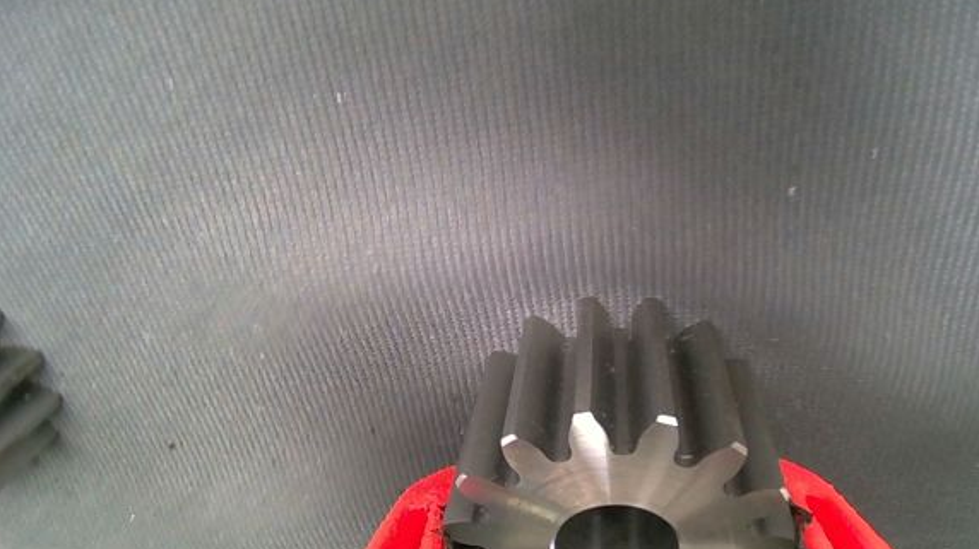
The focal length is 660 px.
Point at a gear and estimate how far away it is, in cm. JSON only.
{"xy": [611, 457], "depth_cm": 7.2}
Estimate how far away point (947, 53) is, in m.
0.071
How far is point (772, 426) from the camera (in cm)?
9.9
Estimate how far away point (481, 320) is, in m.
0.092
